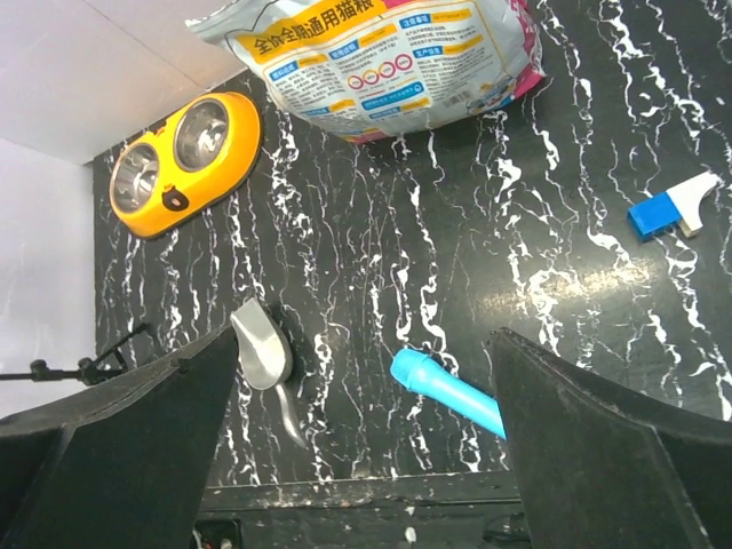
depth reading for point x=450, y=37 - 407 millimeters.
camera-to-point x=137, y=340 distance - 840 millimeters.
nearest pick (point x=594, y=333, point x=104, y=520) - Point x=104, y=520.
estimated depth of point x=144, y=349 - 828 millimeters.
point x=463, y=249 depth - 573 millimeters.
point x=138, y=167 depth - 868 millimeters.
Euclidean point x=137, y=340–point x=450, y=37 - 747 millimeters.
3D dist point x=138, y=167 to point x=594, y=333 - 838 millimeters.
